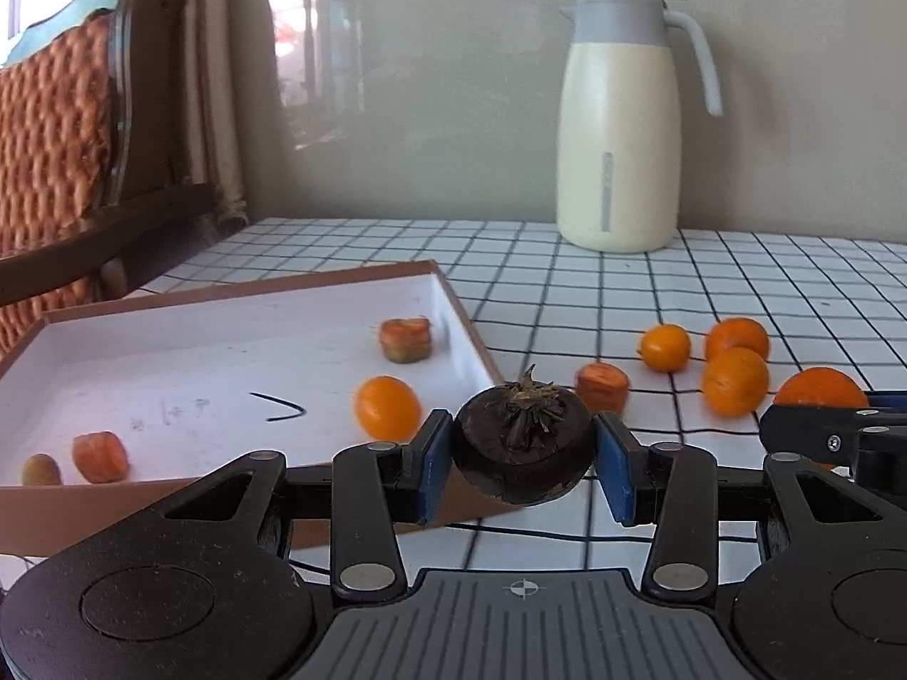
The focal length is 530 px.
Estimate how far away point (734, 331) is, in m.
0.304
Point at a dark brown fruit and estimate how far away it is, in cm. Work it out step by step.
Position in the image: (523, 438)
Endpoints: (462, 473), (588, 410)
Span in pixels = sqrt((588 - 462)^2 + (473 - 410)^2) = 141 px
Physical span ≈ 3.7 cm
Distance = focal length * physical span / span in pixels = 530 * 3.7 / 141 = 13.9 cm
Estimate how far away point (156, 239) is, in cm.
56.9
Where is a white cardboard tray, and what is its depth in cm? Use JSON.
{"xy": [174, 373], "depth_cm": 30.8}
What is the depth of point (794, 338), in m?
0.367
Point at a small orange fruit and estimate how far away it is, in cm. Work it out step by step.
Position in the image: (388, 408)
Endpoints: (354, 409), (421, 409)
Span in pixels = 421 - 354 = 67 px
Physical span ≈ 3.4 cm
Distance = focal length * physical span / span in pixels = 530 * 3.4 / 67 = 26.9 cm
